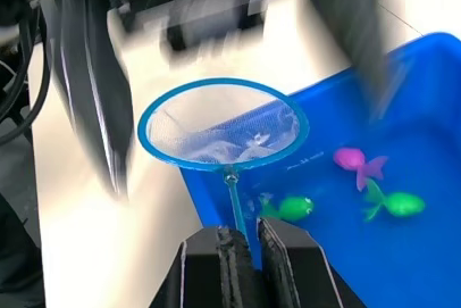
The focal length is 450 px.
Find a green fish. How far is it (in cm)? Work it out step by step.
Position in the image: (401, 205)
Edge pixels: (366, 200), (421, 200)
Apparent span = 421 - 366 = 55 px
Actual span: about 3.5 cm
Distance = focal length * actual span / apparent span = 450 * 3.5 / 55 = 28.6 cm
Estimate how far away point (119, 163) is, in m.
0.13
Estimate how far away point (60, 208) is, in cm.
40.2
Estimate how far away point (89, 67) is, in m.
0.13
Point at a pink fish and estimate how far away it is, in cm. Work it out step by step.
Position in the image: (349, 158)
Edge pixels: (336, 163), (382, 176)
Apparent span = sqrt((382 - 336)^2 + (176 - 163)^2) = 48 px
Actual span: about 3.2 cm
Distance = focal length * actual span / apparent span = 450 * 3.2 / 48 = 30.0 cm
